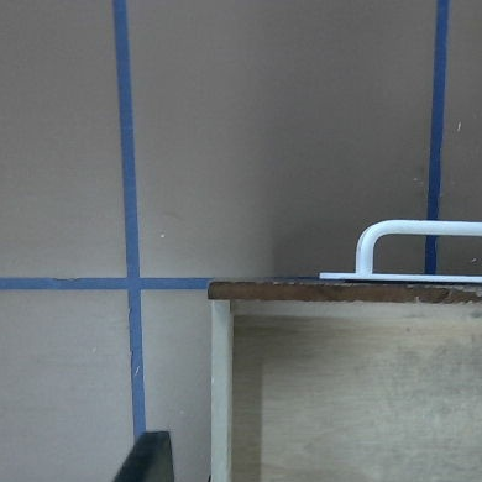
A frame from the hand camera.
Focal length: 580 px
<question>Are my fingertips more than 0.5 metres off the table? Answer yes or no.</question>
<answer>no</answer>
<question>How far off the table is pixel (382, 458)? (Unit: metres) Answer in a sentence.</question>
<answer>Pixel (382, 458) is 0.124 metres above the table.</answer>
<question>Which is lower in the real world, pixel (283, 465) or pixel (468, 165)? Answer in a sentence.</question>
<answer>The one that's lower is pixel (468, 165).</answer>
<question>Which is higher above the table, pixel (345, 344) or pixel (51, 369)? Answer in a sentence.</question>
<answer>Of pixel (345, 344) and pixel (51, 369), pixel (345, 344) is higher.</answer>
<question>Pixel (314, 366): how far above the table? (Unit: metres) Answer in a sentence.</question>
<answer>Measured up from the table, pixel (314, 366) is at 0.117 metres.</answer>
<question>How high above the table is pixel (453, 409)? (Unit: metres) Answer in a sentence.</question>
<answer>Pixel (453, 409) is 0.121 metres above the table.</answer>
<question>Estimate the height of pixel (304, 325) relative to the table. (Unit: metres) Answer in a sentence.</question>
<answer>Pixel (304, 325) is 0.115 metres above the table.</answer>
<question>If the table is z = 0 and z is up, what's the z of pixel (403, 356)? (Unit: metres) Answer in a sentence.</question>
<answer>Pixel (403, 356) is 0.118 metres above the table.</answer>
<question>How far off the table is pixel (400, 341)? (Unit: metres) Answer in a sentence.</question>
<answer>Relative to the table, the height of pixel (400, 341) is 0.118 metres.</answer>
